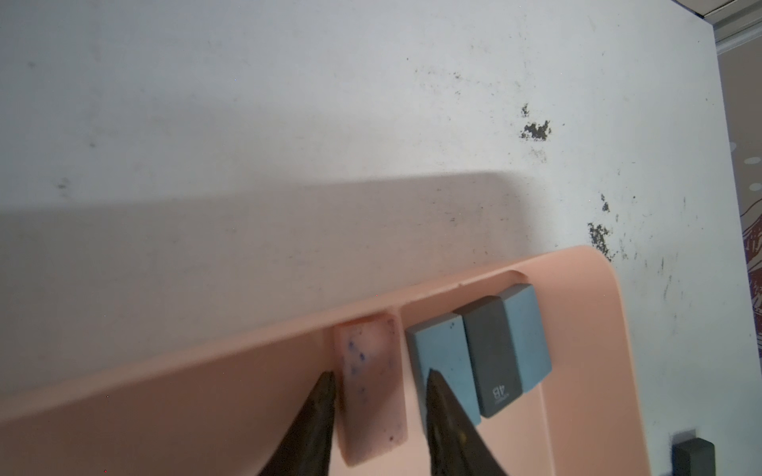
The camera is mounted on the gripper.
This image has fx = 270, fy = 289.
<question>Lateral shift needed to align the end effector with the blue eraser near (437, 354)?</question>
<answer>24 millimetres right</answer>
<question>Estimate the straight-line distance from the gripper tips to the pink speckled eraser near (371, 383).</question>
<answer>4 millimetres</answer>
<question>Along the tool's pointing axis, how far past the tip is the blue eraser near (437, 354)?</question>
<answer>15 millimetres</answer>
